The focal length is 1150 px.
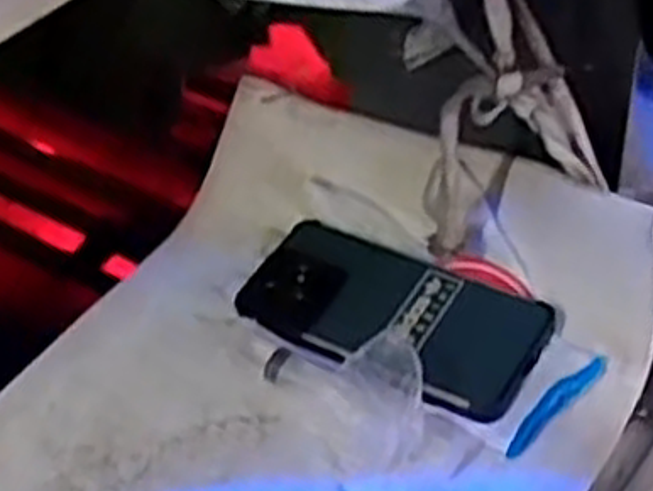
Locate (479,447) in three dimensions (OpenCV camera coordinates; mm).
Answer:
(77, 101, 570)

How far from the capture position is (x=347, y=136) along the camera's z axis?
69.5 cm

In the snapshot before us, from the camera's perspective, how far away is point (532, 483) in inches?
21.94

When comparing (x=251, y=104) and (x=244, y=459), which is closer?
(x=244, y=459)

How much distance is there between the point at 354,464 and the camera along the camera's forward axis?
0.565 metres

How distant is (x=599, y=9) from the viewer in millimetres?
564

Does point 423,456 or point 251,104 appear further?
point 251,104

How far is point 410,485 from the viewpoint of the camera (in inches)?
21.97

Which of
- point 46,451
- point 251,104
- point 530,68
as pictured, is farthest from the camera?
point 251,104

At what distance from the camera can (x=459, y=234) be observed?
2.038 ft

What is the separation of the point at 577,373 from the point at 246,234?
224 millimetres

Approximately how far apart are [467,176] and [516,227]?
1.99 inches

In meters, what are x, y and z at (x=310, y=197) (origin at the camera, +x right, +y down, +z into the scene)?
(-0.010, -0.029, 0.689)

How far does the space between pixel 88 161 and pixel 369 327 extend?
31.7 centimetres

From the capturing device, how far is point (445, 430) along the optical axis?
1.901 feet

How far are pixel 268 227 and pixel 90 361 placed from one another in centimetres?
13.8

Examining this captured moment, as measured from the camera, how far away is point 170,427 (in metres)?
0.593

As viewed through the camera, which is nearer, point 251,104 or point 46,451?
point 46,451

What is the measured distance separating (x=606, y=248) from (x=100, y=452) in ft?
0.916

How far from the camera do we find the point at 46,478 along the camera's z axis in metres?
0.575

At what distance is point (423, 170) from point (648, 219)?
14.4 cm

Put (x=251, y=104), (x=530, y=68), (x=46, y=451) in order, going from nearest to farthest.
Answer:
(x=530, y=68) < (x=46, y=451) < (x=251, y=104)

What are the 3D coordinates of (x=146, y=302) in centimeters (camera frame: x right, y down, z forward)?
(-10.4, 3.3, 65.8)
